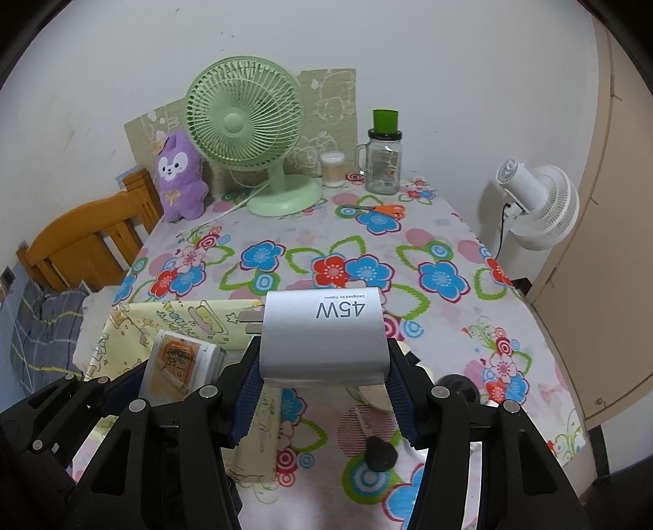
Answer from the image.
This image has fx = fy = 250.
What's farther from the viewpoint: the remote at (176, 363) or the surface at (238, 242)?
surface at (238, 242)
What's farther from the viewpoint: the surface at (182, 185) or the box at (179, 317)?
surface at (182, 185)
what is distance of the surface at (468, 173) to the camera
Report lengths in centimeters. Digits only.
63.8
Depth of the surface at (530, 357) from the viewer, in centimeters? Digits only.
23.5
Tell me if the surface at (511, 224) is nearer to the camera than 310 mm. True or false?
false
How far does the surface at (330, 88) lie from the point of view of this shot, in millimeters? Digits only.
457
